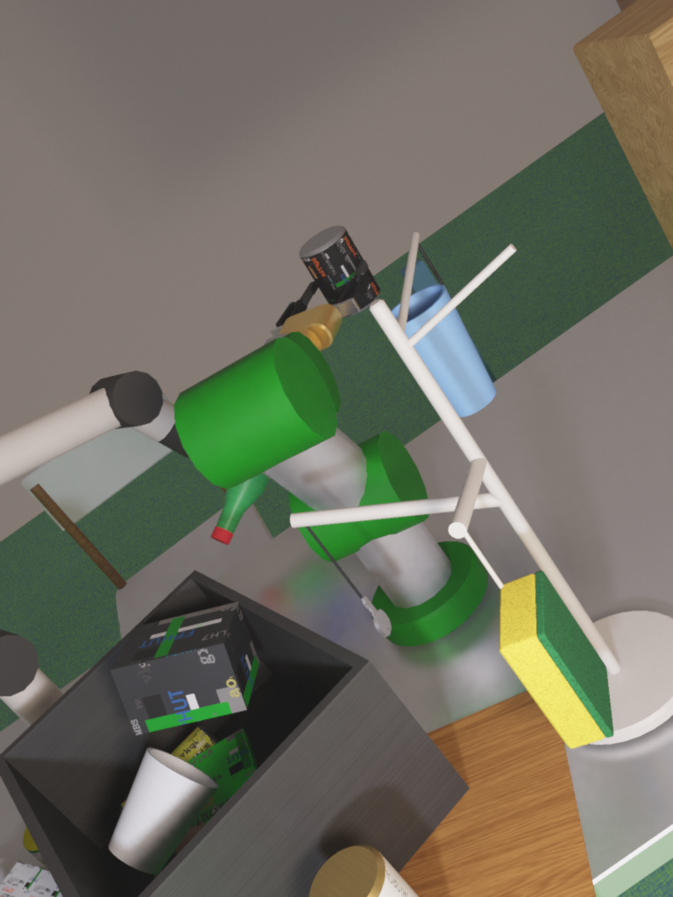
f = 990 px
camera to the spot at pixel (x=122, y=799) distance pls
The depth is 113.4 cm.
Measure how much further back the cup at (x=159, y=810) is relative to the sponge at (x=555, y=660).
24.8 cm farther.
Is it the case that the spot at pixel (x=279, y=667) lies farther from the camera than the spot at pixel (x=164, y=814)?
Yep.
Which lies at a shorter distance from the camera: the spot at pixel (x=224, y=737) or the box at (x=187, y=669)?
It's the box at (x=187, y=669).
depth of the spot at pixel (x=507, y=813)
Roughly 83.5 cm from the viewpoint.
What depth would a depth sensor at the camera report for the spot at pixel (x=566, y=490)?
About 117.4 cm from the camera.
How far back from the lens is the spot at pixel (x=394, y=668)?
Somewhere near 109.0 cm.
